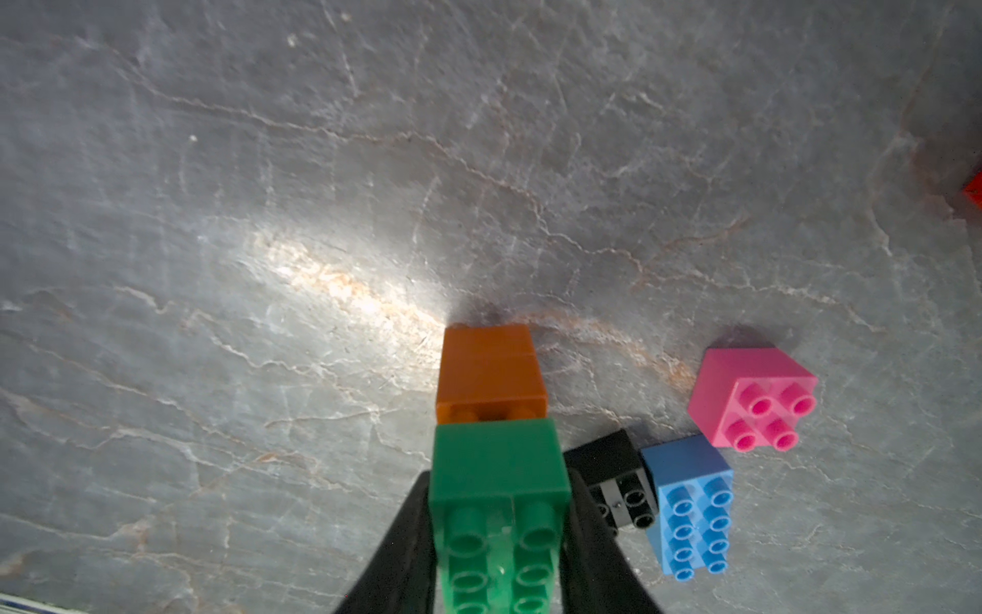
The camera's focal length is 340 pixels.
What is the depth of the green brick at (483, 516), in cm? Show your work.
Real size ≈ 3.0 cm
Endpoints: (431, 516), (564, 516)
Size in the image = 564 - 431 = 133 px
Depth = focal length * real size / size in the image = 340 * 3.0 / 133 = 7.7 cm
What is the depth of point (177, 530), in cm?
16.2
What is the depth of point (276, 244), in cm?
11.1
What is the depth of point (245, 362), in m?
0.127
